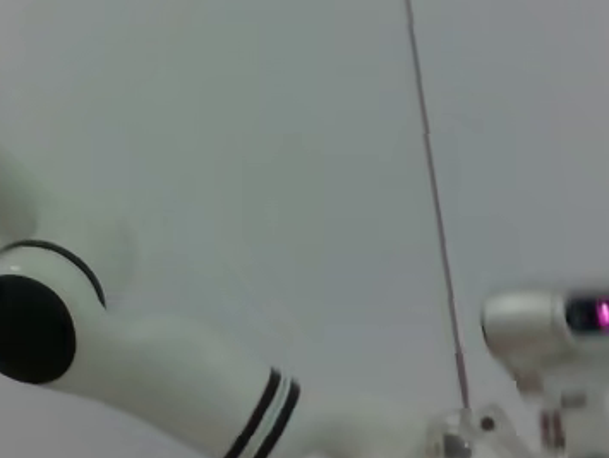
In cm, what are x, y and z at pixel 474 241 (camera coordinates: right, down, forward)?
(12.8, 0.9, 79.9)

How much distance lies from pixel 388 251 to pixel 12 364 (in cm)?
37.3

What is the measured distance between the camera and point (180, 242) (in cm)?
78.3

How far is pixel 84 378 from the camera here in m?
0.496

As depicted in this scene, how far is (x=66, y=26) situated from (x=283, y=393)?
362mm

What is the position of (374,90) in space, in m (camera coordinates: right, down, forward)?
(0.052, -0.103, 0.774)

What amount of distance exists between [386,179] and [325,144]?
0.175 feet

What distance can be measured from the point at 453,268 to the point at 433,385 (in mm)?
93

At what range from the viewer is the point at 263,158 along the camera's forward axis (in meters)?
0.776

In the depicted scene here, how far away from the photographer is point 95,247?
0.513 m

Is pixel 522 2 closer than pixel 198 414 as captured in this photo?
No

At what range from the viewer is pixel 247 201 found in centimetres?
78.1

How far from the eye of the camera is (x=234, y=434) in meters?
0.519

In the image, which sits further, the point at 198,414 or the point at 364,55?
the point at 364,55

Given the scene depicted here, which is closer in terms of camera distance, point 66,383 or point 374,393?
point 66,383

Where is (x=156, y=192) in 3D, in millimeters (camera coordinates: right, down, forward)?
(-111, -27, 774)

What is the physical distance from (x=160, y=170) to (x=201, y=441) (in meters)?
0.297

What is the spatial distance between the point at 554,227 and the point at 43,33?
407 mm

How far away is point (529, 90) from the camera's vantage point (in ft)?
2.563

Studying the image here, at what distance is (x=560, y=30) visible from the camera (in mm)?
777

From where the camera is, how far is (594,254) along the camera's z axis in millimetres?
805
